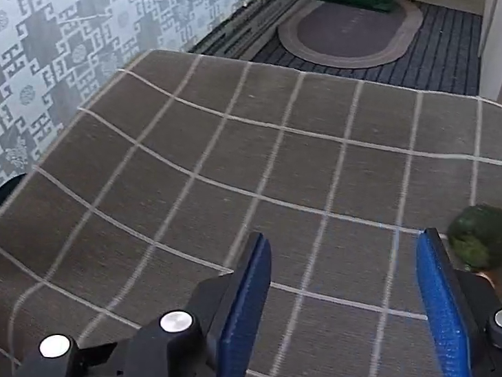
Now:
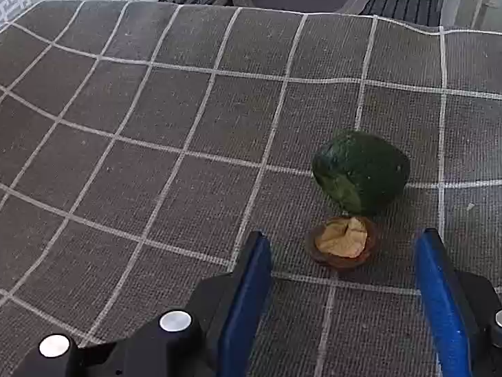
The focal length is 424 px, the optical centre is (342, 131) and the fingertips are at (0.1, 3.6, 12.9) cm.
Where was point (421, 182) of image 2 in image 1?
out of view
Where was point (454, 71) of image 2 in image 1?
out of view
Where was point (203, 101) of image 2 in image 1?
[338, 167]
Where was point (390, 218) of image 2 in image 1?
out of view
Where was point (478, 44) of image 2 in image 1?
out of view
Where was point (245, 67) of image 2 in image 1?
[373, 138]
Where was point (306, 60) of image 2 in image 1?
[425, 136]
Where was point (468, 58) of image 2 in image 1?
out of view
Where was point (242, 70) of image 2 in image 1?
[370, 142]
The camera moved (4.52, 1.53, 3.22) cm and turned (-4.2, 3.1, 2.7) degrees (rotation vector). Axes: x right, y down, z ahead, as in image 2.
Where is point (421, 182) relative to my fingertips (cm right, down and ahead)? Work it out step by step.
In image 1: out of view, so can't triangulate
Depth ≈ 14.5 cm
Right of the camera = (x - centre x) * depth / focal length = (421 - 342) * 14.5 / 424 = 2.7 cm
Down from the camera = (y - centre y) * depth / focal length = (182 - 131) * 14.5 / 424 = 1.7 cm
From the fingertips = (right, down, depth) - fingertips = (2.7, 1.7, 14.5) - (0.1, 3.6, 12.9) = (2.6, -1.9, 1.6) cm
Between the fingers? no
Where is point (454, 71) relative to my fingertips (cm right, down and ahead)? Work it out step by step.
In image 1: out of view, so can't triangulate
Depth ≈ 17.0 cm
Right of the camera = (x - centre x) * depth / focal length = (454 - 342) * 17.0 / 424 = 4.5 cm
Down from the camera = (y - centre y) * depth / focal length = (71 - 131) * 17.0 / 424 = -2.4 cm
From the fingertips = (right, down, depth) - fingertips = (4.5, -2.4, 17.0) - (0.1, 3.6, 12.9) = (4.4, -6.0, 4.1) cm
Between the fingers? no
